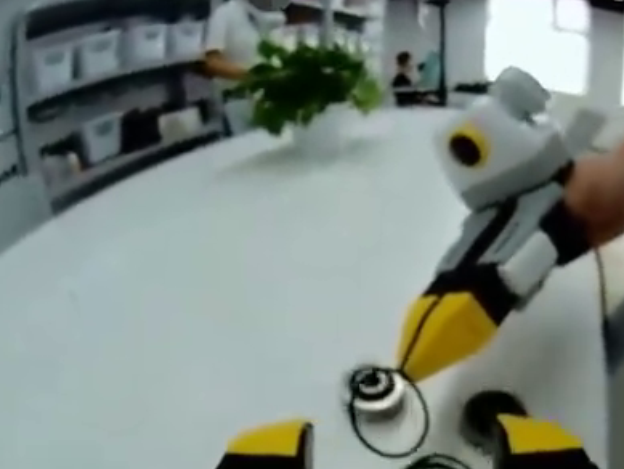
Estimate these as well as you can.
the wheel at (x=372, y=384) camera distance: 7.8 inches.
more distant of the spot at (x=265, y=179) / the spot at (x=465, y=77): The spot at (x=465, y=77).
the spot at (x=469, y=68) vs the spot at (x=544, y=240) depth delta: 157.1 inches.
which nearer the spot at (x=132, y=440) vs the spot at (x=387, y=74): The spot at (x=132, y=440).
the spot at (x=539, y=135) depth (from camera): 5.9 inches.
